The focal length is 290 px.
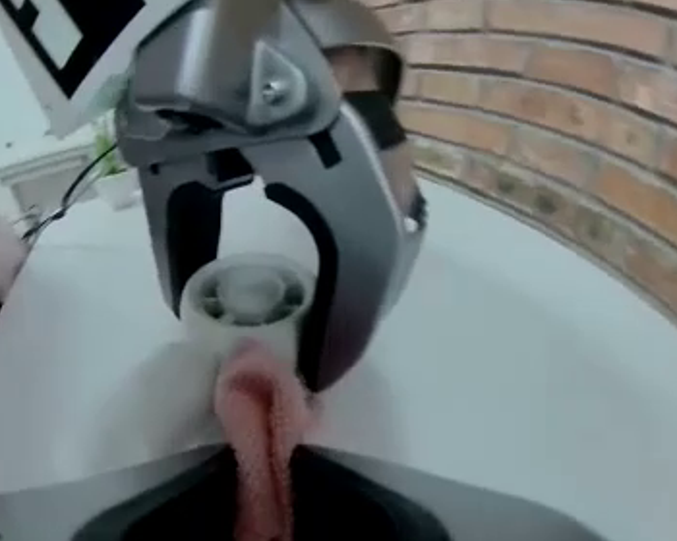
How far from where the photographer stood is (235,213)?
31.7 centimetres

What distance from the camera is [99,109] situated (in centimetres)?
8.7

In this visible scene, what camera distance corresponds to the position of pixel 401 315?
0.644ft

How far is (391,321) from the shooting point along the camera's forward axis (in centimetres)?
19.0

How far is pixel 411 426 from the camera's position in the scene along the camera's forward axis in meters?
0.13

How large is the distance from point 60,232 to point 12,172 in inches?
60.13

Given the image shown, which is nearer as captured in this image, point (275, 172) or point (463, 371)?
point (275, 172)

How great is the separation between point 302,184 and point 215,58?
2.00 inches

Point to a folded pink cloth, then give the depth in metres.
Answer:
(262, 412), 0.080 metres

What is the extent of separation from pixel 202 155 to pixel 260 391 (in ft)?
0.31

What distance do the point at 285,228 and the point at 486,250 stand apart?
212 millimetres

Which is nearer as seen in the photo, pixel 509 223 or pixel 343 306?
pixel 343 306

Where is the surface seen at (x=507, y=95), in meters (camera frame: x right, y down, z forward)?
(0.240, -0.238, 0.364)

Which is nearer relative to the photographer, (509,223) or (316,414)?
(316,414)

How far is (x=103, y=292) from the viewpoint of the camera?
173 mm

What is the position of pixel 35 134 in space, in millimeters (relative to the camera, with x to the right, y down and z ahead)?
(-1691, -880, 1063)

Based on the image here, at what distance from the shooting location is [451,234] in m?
0.33

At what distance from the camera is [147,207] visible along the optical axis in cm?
12.4
